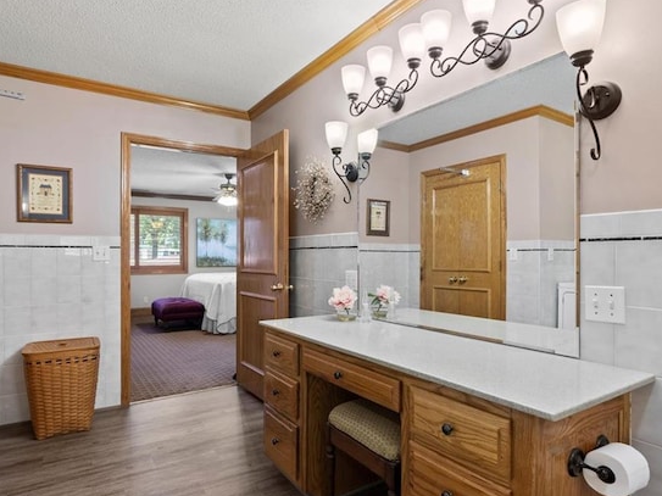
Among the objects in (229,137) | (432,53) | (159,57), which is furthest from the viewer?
(229,137)

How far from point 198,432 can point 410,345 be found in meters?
1.85

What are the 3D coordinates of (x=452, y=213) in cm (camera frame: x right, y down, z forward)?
(56, -16, 193)

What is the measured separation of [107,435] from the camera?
109 inches

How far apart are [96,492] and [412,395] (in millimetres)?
1785

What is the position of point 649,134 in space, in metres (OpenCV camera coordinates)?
(0.98, -0.35, 1.29)

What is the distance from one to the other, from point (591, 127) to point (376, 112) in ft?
4.07

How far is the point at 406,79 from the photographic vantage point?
2.18 m

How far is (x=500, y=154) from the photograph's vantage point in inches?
68.6

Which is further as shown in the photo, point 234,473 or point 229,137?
point 229,137

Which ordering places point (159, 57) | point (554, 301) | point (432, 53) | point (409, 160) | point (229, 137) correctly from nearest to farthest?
point (554, 301)
point (432, 53)
point (409, 160)
point (159, 57)
point (229, 137)

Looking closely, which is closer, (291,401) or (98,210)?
(291,401)

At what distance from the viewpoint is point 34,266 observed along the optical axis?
302 centimetres

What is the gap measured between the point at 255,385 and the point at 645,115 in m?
3.09

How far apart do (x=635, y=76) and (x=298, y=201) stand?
220cm

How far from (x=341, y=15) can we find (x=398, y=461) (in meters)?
2.23

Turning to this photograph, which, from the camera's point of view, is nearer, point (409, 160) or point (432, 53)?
point (432, 53)

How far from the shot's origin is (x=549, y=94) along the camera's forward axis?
61.2 inches

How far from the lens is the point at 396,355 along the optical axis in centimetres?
155

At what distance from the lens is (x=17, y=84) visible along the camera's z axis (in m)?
3.01

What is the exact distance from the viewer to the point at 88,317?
3203 millimetres

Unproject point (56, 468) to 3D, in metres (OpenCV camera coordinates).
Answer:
(-1.55, 1.25, 2.35)

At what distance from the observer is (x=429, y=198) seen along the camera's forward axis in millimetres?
2044
